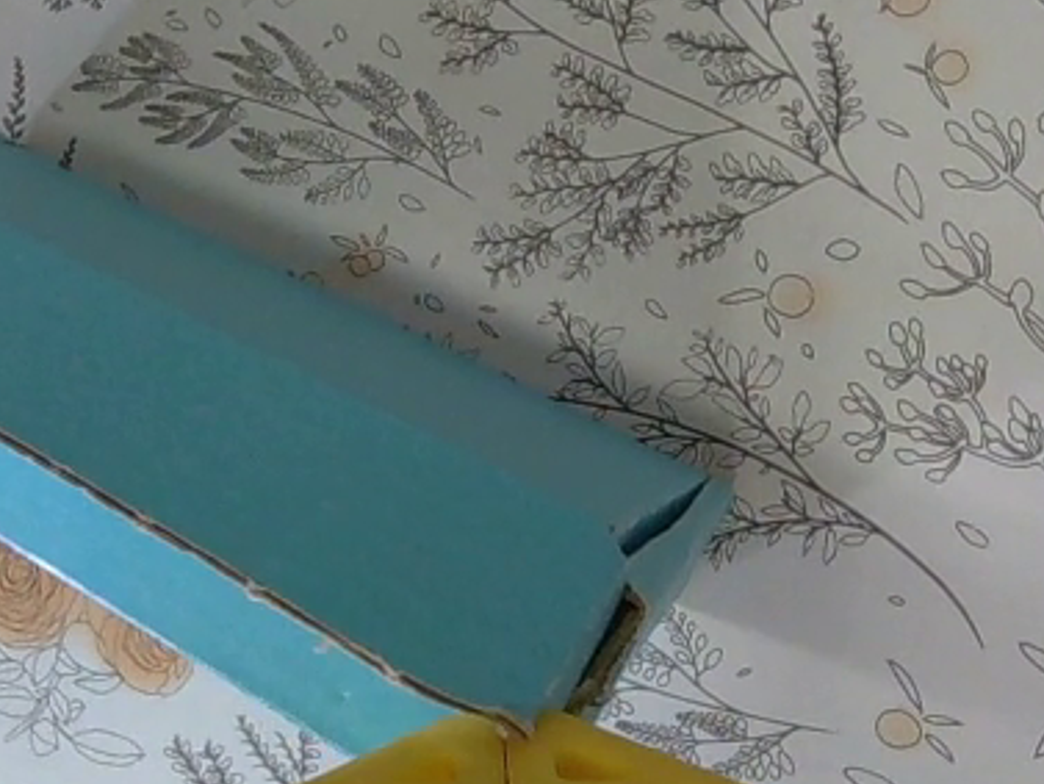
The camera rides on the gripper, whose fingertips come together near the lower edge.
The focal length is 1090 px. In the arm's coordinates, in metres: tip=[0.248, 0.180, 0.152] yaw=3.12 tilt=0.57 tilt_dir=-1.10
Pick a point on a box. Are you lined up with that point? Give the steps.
Box: pixel (150, 439)
Going straight down, the gripper lands at: (694, 557)
Offset right in the picture: about -0.040 m
Offset up in the picture: about 0.029 m
Picture right, in the arm's axes = (cos(yaw), sin(yaw)) = (cos(3.12), sin(3.12)) = (-1.000, 0.022)
Picture up, in the arm's axes = (-sin(yaw), cos(yaw)) = (-0.022, -1.000)
Move = offset right * picture right + offset up * picture up = -0.040 * (-1.000, 0.022) + 0.029 * (-0.022, -1.000) = (0.039, -0.030) m
Goal = tip + move = (0.248, 0.180) + (0.039, -0.030) = (0.287, 0.150) m
Distance to move = sqrt(0.039^2 + (-0.030)^2) = 0.049 m
Lined up (within 0.02 m)? 0.049 >= 0.02, so no
